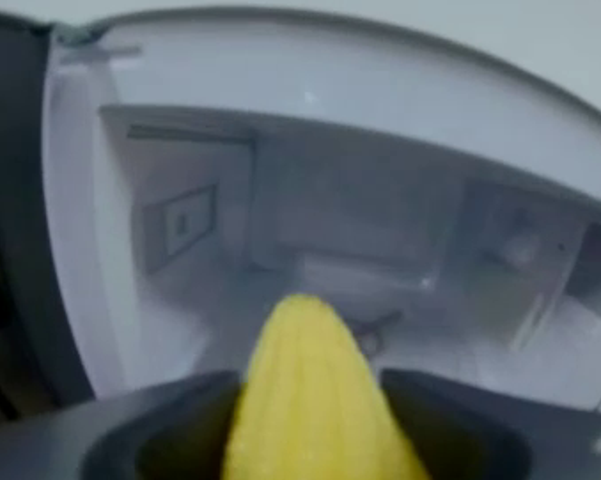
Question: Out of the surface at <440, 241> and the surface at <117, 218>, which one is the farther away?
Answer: The surface at <440, 241>.

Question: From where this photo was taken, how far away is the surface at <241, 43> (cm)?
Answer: 6.9 cm.

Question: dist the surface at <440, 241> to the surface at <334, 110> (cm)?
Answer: 32.3 cm.

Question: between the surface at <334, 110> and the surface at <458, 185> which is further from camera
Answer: The surface at <458, 185>.

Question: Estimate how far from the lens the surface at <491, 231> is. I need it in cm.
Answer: 24.8 cm.

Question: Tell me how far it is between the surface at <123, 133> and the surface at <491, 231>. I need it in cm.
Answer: 31.6 cm.

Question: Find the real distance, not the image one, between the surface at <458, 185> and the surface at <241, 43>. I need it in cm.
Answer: 32.8 cm.

